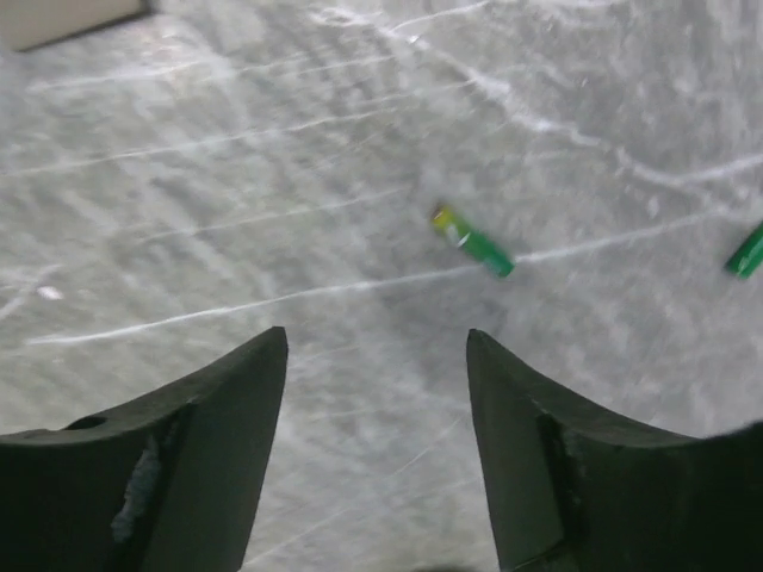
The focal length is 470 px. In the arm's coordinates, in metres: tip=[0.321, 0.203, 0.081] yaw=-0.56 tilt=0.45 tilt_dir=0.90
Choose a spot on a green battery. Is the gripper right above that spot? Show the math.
Green battery: pixel (459, 232)
Spot straight below the gripper: (372, 258)
Offset right in the picture ≈ 0.037 m
Offset up in the picture ≈ 0.014 m
Picture right, in the arm's axes = (cos(yaw), sin(yaw)) = (cos(-0.56), sin(-0.56)) = (0.847, -0.531)
Picture up, in the arm's axes = (-sin(yaw), cos(yaw)) = (0.531, 0.847)
Move = offset right × picture right + offset up × picture up = 0.037 × (0.847, -0.531) + 0.014 × (0.531, 0.847) = (0.039, -0.008) m
Target = tip + move = (0.321, 0.203) + (0.039, -0.008) = (0.360, 0.195) m
Length of the move = √(0.039² + (-0.008)²) = 0.040 m
Lined up (within 0.02 m)? 0.040 ≥ 0.02, so no
